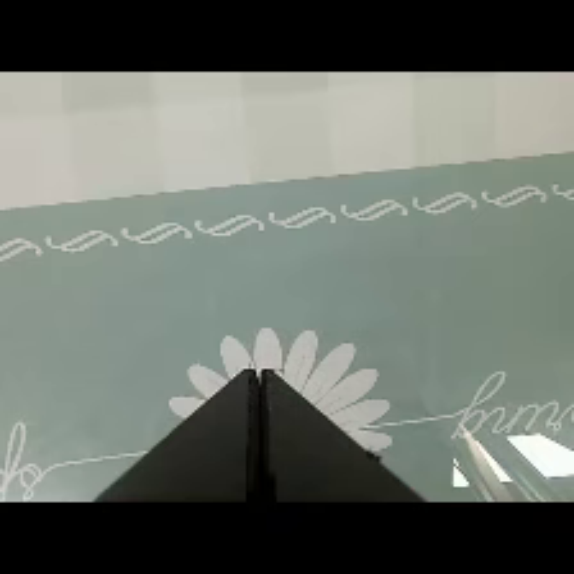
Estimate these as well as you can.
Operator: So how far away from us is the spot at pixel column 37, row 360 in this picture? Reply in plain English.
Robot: The camera is 30.4 centimeters from the spot at pixel column 37, row 360.
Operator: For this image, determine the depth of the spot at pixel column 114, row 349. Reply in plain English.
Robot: The camera is 30.6 centimeters from the spot at pixel column 114, row 349.
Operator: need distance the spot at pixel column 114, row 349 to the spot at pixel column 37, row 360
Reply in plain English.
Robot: Around 3.8 centimeters.
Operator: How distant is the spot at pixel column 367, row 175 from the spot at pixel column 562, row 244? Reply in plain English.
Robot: Best guess: 11.0 centimeters.
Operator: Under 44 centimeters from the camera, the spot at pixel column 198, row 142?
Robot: Yes.
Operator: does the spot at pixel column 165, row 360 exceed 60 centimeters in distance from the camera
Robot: No.
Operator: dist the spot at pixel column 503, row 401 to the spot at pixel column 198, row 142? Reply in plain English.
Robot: ~21.2 centimeters
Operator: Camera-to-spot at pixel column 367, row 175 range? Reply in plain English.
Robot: Roughly 29.7 centimeters.
